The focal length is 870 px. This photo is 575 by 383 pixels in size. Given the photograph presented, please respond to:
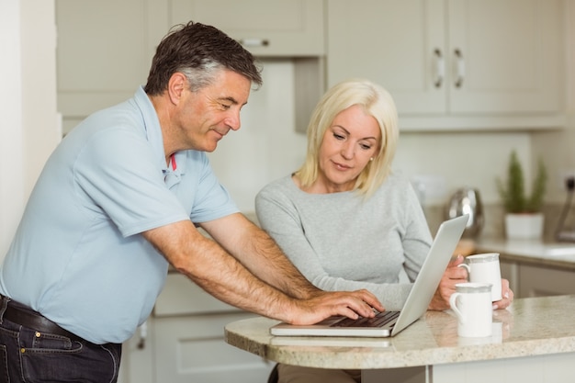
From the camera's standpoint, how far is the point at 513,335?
65.6 inches

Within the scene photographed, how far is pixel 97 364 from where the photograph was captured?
193 cm

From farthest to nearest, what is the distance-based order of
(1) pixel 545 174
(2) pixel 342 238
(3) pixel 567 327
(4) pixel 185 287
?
(1) pixel 545 174 > (4) pixel 185 287 > (2) pixel 342 238 > (3) pixel 567 327

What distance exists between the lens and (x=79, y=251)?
1825 millimetres

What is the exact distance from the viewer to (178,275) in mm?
3367

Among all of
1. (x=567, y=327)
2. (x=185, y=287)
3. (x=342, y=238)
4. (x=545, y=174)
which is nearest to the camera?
(x=567, y=327)

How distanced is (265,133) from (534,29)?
129 cm

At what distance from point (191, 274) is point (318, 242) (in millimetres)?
662

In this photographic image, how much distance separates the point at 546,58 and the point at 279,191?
2028mm

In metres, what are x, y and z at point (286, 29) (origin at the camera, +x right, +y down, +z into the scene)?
(-0.01, -0.67, 3.57)

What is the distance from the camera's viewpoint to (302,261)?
223 cm

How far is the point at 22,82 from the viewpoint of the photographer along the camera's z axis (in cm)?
238

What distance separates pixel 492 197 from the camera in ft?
13.8

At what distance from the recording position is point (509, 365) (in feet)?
5.31

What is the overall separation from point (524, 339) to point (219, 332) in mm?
1979

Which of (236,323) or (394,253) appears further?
(394,253)

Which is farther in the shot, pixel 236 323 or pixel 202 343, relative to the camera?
pixel 202 343

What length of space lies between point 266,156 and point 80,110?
89cm

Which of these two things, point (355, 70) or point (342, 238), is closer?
point (342, 238)

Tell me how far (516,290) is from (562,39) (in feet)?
4.14

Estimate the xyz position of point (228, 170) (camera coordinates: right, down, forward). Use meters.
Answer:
(-0.26, -0.09, 3.87)

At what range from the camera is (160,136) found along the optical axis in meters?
1.90

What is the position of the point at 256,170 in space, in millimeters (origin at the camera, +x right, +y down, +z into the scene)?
(-139, -95, 3914)
